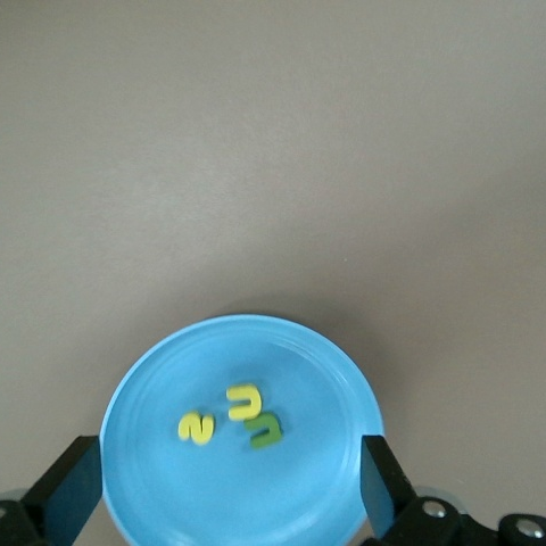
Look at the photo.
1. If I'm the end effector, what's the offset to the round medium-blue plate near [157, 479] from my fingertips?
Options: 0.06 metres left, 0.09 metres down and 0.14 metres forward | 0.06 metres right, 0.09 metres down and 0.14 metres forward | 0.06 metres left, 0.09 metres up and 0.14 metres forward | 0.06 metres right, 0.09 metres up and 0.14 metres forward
0.06 metres left, 0.09 metres down and 0.14 metres forward
